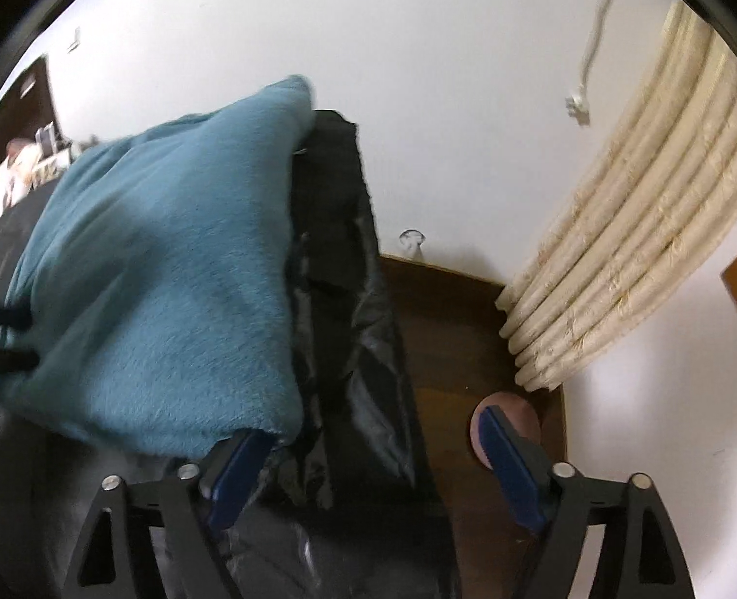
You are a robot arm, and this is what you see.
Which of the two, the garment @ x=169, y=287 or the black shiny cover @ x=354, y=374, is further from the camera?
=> black shiny cover
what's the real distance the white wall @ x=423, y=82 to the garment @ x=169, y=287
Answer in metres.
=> 0.740
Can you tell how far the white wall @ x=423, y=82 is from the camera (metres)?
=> 0.584
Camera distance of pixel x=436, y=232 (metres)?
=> 0.968
